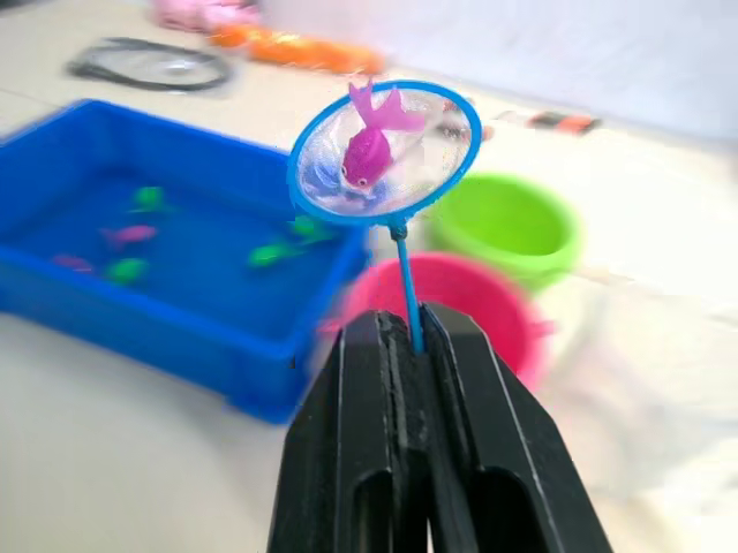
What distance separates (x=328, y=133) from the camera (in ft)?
0.581

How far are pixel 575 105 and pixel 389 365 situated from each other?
2.767 feet

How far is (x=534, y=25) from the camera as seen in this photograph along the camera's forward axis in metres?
0.716

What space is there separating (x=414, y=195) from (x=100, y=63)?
67.7 centimetres

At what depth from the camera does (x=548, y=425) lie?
0.200ft

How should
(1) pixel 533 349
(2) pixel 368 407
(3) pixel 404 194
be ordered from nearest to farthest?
(2) pixel 368 407, (3) pixel 404 194, (1) pixel 533 349

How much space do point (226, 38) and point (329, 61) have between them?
0.561 feet

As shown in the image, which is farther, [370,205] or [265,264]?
[265,264]

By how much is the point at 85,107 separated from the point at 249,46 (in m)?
0.409

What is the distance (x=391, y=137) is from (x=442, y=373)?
121 millimetres

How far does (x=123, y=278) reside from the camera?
338mm

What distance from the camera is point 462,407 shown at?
2.42 inches

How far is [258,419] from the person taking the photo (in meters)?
0.288

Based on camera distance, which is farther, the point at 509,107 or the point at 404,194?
the point at 509,107

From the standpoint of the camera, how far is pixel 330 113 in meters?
0.178

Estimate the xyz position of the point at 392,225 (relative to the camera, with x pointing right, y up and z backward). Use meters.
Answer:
(0.008, 0.017, -0.156)

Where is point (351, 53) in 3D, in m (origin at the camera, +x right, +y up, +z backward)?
(-0.028, 0.357, -0.729)

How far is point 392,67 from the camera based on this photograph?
778 millimetres

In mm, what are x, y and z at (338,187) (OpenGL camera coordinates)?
(-11, 32, -167)

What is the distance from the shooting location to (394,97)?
0.560 feet

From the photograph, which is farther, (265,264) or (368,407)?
(265,264)

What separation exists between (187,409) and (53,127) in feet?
0.861

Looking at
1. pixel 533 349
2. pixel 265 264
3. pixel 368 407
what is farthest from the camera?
pixel 265 264
